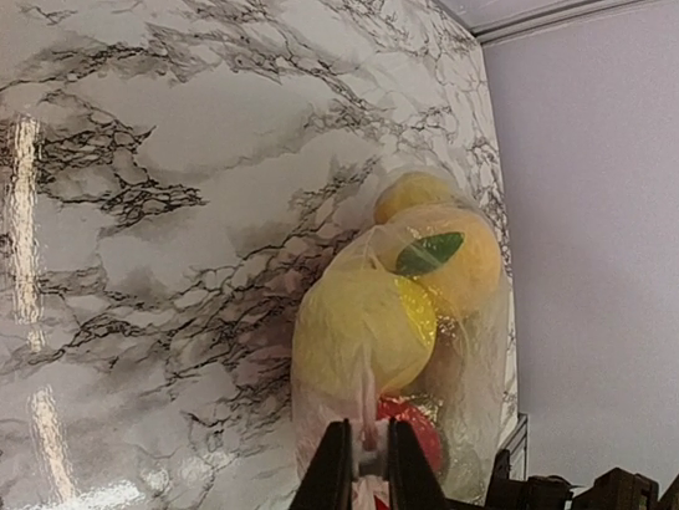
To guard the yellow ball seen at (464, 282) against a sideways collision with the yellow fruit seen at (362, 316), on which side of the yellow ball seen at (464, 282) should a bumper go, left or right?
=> Left.
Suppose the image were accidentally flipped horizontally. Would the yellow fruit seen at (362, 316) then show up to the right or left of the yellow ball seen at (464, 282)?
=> Right.
